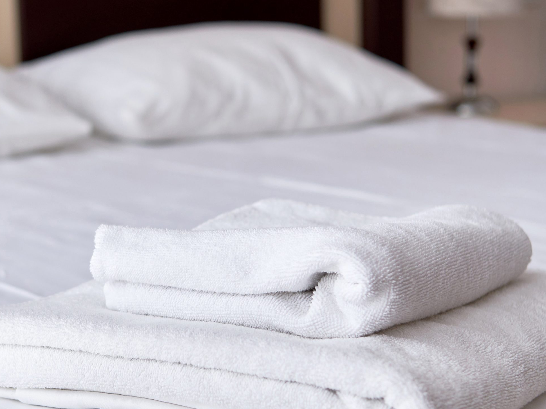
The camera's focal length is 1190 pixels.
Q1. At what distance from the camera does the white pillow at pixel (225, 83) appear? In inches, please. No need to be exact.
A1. roughly 70 inches

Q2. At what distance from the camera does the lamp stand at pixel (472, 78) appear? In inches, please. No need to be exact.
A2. roughly 96 inches

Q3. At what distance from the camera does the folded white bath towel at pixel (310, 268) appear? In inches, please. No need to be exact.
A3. roughly 33 inches

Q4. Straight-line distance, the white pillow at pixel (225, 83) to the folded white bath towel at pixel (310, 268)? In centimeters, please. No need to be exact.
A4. roughly 98 centimeters

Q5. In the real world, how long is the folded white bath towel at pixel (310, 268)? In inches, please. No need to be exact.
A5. roughly 12 inches

